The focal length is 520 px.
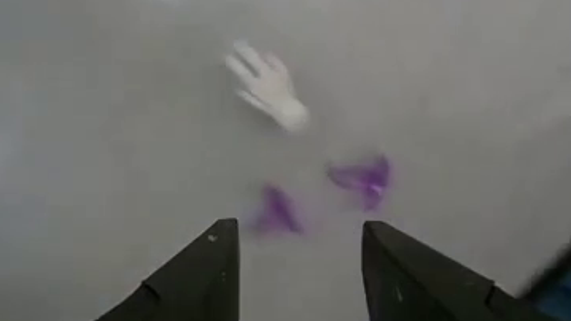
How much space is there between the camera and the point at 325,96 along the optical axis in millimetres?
195

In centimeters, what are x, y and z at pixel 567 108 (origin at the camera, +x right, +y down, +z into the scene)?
(12.8, -2.4, 24.2)

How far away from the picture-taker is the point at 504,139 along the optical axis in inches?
9.25

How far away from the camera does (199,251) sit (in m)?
0.087

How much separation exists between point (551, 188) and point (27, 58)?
0.237m

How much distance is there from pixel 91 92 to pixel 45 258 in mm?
62

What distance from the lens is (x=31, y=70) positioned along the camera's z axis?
15.4 centimetres

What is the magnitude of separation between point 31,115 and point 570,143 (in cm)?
23.4

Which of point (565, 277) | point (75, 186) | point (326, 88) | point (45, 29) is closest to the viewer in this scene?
point (45, 29)

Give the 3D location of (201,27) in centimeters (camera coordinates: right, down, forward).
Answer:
(-2.8, -4.4, 16.9)

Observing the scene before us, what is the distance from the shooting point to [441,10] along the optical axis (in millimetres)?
199

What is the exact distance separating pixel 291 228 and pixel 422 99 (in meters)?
0.074

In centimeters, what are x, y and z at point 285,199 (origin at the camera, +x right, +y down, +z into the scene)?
(0.0, 1.5, 20.4)

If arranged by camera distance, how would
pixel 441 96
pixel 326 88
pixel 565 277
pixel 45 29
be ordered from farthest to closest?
pixel 565 277
pixel 441 96
pixel 326 88
pixel 45 29

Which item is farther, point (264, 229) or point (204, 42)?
point (264, 229)

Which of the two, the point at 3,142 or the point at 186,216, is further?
the point at 186,216

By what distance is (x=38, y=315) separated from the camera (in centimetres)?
18.4

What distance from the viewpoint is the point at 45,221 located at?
17.2 centimetres

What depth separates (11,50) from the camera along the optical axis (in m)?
0.150

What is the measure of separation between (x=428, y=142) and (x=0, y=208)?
0.543 ft

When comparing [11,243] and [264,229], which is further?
[264,229]

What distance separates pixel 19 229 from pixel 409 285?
5.56 inches

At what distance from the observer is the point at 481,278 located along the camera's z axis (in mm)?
80
